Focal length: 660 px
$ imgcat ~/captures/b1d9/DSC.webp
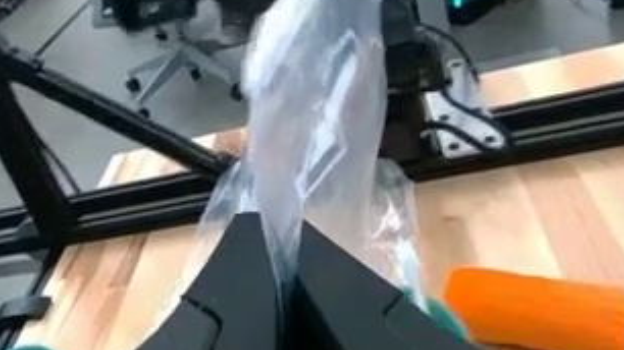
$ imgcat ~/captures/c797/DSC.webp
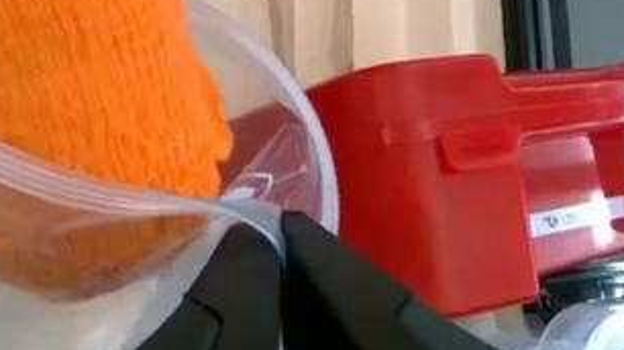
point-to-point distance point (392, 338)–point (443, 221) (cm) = 15.0
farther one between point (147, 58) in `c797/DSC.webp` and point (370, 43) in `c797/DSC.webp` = point (370, 43) in `c797/DSC.webp`
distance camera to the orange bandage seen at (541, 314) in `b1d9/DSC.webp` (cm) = 42.1
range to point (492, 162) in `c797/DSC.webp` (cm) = 22.1
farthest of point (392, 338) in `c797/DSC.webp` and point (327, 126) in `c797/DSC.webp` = point (327, 126) in `c797/DSC.webp`
